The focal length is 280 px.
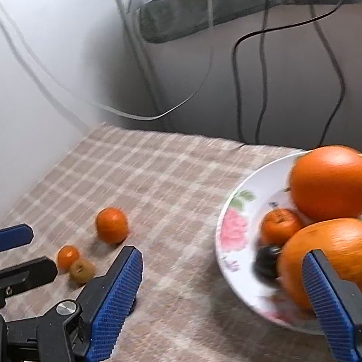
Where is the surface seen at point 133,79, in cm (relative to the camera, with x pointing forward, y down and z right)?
(60.0, -22.7, -11.2)

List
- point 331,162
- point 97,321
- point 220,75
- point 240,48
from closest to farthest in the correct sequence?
point 97,321
point 331,162
point 240,48
point 220,75

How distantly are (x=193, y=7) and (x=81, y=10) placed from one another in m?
0.224

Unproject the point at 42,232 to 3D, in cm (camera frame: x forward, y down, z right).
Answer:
(35.4, 6.9, -19.3)

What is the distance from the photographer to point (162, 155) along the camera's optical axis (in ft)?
1.294

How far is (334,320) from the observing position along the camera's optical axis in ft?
0.234

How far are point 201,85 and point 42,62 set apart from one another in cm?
31.0

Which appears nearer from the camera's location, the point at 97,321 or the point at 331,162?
the point at 97,321

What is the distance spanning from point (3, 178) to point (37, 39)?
24.9 centimetres

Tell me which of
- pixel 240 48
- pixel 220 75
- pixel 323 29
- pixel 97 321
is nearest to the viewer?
pixel 97 321

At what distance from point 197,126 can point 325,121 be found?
11.31 inches

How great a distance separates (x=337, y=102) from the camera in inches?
14.73

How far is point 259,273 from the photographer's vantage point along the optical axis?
0.196 meters

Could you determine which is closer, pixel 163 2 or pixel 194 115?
pixel 163 2

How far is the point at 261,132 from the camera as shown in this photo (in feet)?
1.674

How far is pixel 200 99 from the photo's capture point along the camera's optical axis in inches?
21.87

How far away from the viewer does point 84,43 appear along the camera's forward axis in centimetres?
48.5

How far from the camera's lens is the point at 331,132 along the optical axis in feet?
1.356

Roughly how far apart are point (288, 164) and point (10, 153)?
1.451 feet

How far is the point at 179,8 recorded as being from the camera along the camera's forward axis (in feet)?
1.429

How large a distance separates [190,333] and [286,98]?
38.6 centimetres

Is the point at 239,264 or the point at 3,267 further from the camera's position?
the point at 3,267

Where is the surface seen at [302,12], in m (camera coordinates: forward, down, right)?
(0.309, -0.233, 0.159)
